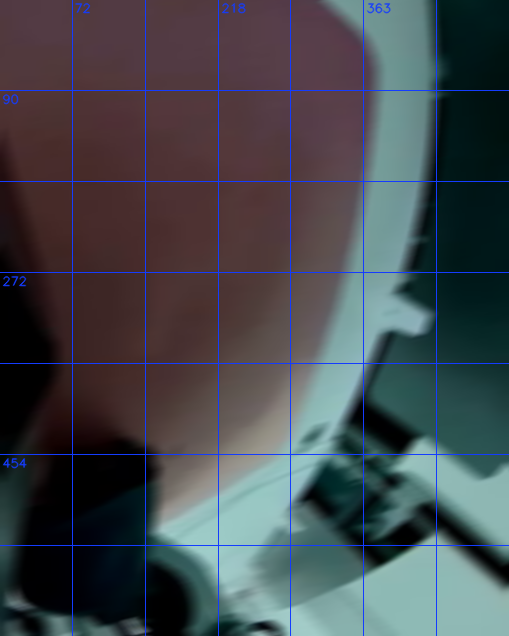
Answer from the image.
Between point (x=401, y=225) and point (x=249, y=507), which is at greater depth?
point (x=249, y=507)

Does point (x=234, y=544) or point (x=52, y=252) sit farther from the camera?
point (x=234, y=544)

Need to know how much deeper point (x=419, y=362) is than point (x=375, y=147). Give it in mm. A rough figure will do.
178 mm

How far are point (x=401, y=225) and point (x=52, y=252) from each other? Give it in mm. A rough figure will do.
332 mm

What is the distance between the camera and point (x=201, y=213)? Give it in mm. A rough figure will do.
118 mm

